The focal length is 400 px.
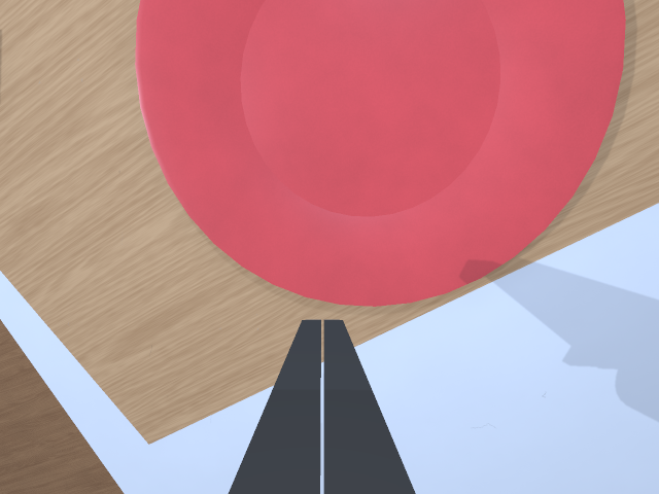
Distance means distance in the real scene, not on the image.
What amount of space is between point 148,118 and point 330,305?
0.146m

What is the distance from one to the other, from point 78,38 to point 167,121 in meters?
0.068

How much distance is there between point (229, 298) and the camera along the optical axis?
255 mm

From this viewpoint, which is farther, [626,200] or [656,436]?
[656,436]

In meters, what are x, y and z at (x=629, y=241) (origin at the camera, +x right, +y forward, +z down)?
(0.168, 0.224, -0.003)

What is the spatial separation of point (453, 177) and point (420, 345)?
0.353 feet

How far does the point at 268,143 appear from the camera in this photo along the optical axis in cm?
21.9

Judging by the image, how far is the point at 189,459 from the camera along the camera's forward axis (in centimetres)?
30.1

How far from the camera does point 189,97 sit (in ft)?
0.680

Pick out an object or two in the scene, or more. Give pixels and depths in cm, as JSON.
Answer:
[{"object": "plate", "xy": [376, 131], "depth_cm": 21.2}]

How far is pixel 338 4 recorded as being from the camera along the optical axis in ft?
0.642

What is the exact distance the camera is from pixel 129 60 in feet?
0.708

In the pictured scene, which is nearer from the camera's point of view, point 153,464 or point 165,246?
point 165,246

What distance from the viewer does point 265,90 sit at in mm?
211

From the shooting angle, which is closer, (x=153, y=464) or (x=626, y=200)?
(x=626, y=200)

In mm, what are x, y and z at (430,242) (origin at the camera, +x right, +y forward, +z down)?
(56, 221, -3)

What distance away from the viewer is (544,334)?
0.805 ft

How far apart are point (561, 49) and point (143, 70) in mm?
202
